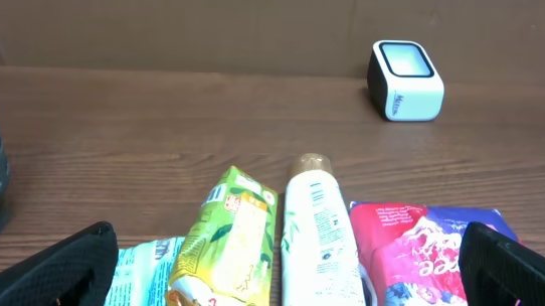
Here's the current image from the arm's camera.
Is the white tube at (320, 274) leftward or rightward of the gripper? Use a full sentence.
With the gripper as reference, the white tube at (320, 274) sits to the right.
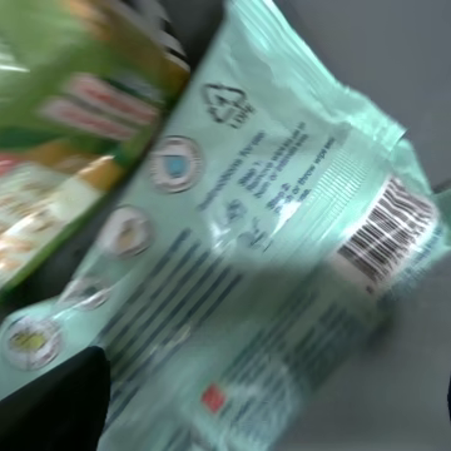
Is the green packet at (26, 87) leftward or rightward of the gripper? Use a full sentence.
With the gripper as reference, the green packet at (26, 87) sits to the left.
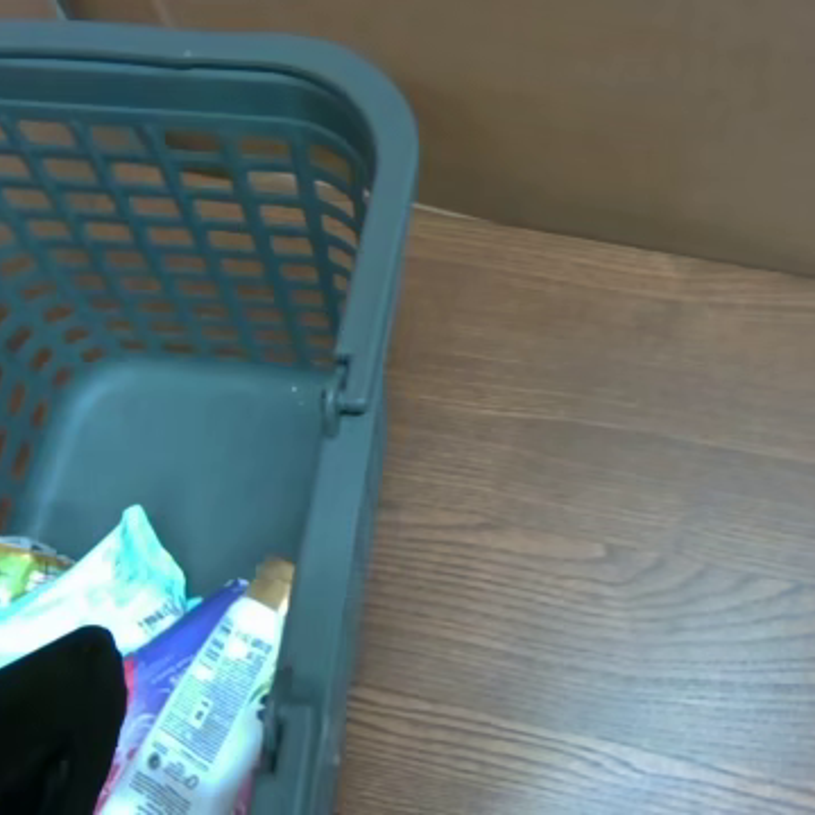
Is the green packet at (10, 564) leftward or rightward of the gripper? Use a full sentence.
With the gripper as reference, the green packet at (10, 564) sits to the left.
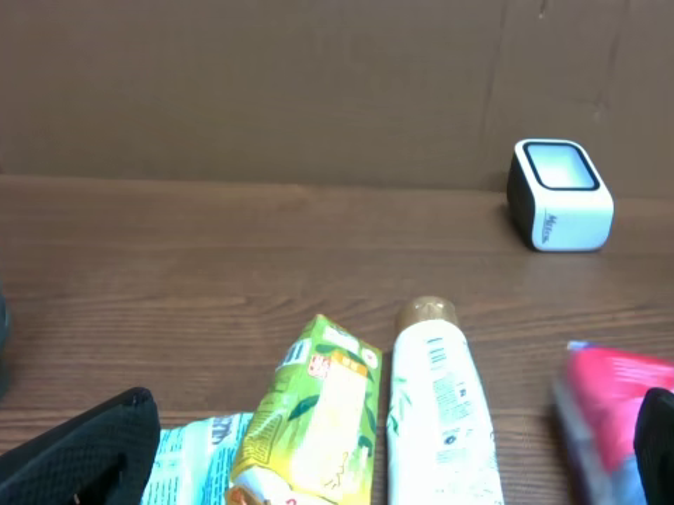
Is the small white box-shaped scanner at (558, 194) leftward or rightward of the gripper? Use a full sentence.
With the gripper as reference, the small white box-shaped scanner at (558, 194) sits to the right.
